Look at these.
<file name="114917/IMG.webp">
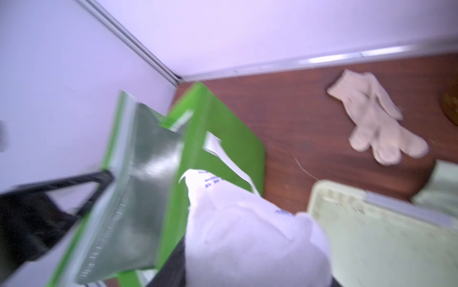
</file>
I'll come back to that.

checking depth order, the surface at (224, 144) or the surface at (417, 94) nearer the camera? surface at (224, 144)
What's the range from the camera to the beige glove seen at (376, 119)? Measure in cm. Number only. 29.8
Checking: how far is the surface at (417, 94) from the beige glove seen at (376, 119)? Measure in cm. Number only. 9.0
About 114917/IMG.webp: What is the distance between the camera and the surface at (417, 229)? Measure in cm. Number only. 23.6
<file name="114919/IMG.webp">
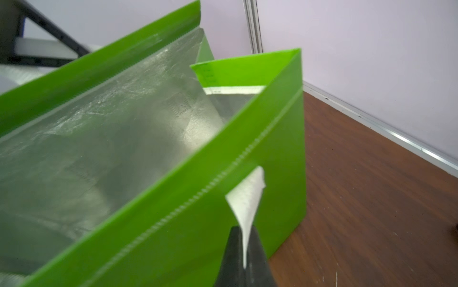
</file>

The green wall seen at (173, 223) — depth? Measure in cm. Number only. 8.3
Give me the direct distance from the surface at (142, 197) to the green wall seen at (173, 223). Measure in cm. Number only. 2.3
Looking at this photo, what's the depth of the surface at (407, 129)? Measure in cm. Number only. 30.2
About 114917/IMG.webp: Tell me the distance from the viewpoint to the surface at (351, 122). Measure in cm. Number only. 33.0
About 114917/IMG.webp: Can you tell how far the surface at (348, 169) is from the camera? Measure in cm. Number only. 30.5
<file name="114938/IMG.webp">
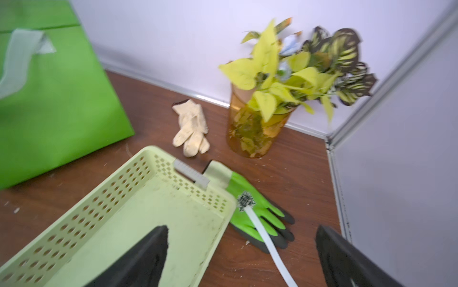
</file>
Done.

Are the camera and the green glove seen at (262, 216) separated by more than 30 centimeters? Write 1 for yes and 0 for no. 1
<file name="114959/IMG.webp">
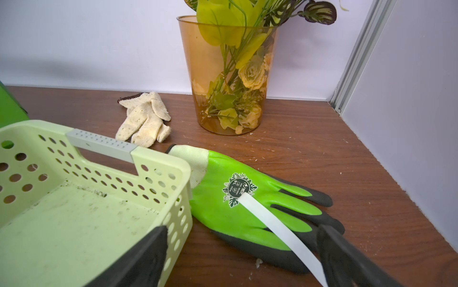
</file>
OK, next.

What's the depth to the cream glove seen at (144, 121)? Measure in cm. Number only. 31.8
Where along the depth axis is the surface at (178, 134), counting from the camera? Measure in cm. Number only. 32.2
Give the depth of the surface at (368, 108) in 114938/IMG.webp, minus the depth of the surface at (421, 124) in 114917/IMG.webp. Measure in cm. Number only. 19.5
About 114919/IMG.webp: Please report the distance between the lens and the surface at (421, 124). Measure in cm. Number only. 28.0
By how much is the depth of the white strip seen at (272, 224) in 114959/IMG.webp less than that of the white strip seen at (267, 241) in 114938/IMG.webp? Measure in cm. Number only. 15.4
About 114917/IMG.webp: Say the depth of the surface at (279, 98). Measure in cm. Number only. 43.1
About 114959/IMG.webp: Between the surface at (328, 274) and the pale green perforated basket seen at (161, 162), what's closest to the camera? surface at (328, 274)
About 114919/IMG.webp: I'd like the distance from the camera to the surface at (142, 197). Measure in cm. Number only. 7.0
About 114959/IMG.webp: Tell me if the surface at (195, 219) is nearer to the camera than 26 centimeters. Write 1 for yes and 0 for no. 1
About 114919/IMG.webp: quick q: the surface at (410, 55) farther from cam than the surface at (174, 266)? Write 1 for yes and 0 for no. 1
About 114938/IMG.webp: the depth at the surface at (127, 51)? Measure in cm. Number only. 52.5
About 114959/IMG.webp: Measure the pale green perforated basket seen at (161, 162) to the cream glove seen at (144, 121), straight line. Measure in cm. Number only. 21.3
